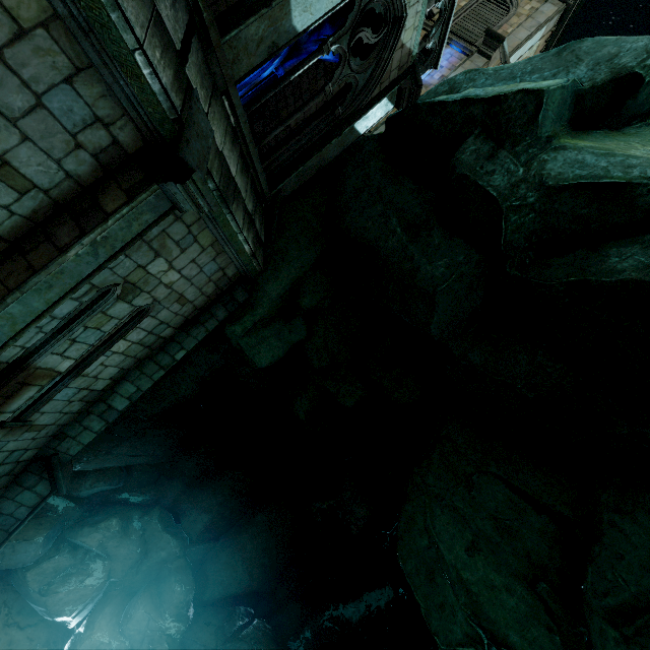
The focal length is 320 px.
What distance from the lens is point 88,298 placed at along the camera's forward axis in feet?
16.6

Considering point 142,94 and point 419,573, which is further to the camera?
point 419,573

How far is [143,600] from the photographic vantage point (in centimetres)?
1296

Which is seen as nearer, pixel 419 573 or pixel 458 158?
pixel 458 158

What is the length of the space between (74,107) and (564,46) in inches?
295

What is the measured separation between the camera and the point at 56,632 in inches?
478

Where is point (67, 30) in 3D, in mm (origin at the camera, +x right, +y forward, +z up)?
(-2279, 2877, 2603)

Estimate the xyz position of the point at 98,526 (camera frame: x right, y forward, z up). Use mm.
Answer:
(-8905, 12750, -7909)

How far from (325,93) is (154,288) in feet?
18.1

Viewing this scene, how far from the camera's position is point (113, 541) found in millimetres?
13008

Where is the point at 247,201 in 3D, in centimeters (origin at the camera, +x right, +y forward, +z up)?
(-155, 647, 246)

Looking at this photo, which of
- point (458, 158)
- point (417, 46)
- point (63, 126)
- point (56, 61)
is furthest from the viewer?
point (417, 46)

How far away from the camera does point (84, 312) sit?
530 centimetres

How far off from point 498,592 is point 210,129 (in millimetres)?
9037

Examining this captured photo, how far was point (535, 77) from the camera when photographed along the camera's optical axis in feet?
18.3

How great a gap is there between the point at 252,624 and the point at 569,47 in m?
20.4

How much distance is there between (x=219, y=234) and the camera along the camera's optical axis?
6.13 metres

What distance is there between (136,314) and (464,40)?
1752 cm

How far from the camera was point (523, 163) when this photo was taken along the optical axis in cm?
479

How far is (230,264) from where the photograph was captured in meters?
7.22

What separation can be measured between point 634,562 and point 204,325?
8.47 meters

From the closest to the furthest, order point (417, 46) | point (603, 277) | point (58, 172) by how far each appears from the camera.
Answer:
1. point (58, 172)
2. point (603, 277)
3. point (417, 46)

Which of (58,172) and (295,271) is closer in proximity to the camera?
(58,172)
